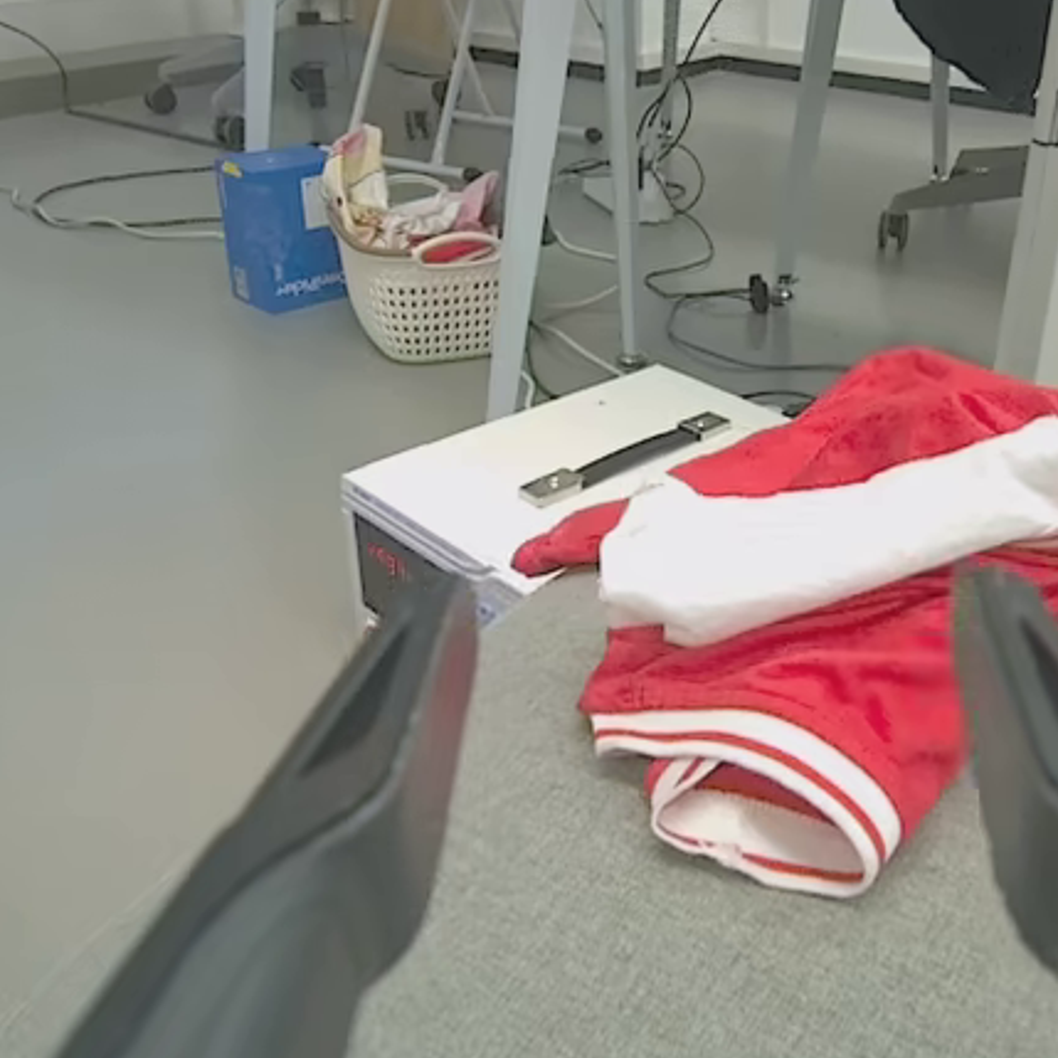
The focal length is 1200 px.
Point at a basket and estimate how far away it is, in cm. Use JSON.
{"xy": [427, 292], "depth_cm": 147.5}
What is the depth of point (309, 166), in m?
1.608
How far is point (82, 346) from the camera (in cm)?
162.3
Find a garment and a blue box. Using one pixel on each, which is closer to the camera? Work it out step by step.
Garment: pixel (800, 728), depth ≈ 29.4 cm
Blue box: pixel (284, 267), depth ≈ 164.2 cm
Compare the depths: 29.4 < 164.2
Closer to the camera: garment
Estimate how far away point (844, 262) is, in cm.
193.0
